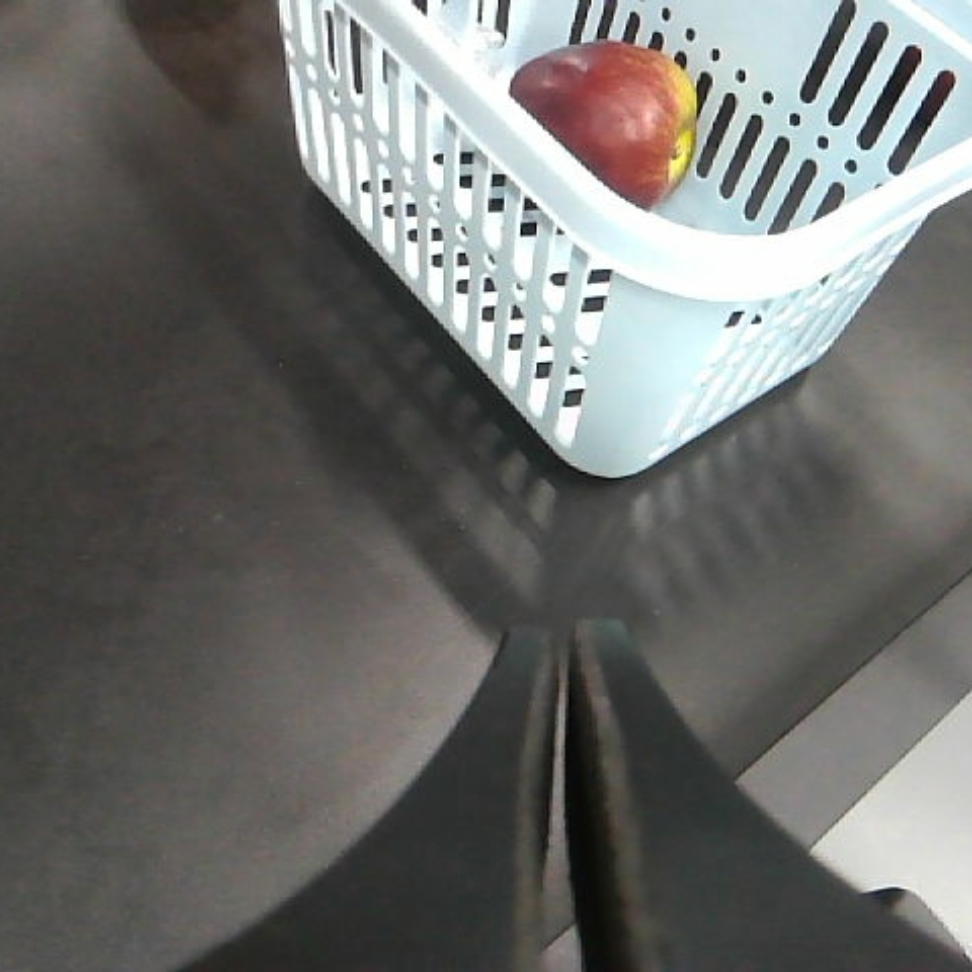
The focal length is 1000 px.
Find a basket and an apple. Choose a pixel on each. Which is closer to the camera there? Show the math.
Basket: pixel (624, 325), depth ≈ 30.5 cm
Apple: pixel (616, 102), depth ≈ 41.1 cm
Depths: 30.5 < 41.1
Closer: basket
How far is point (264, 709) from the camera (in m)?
0.318
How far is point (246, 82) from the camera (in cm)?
49.7
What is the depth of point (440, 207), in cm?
35.8
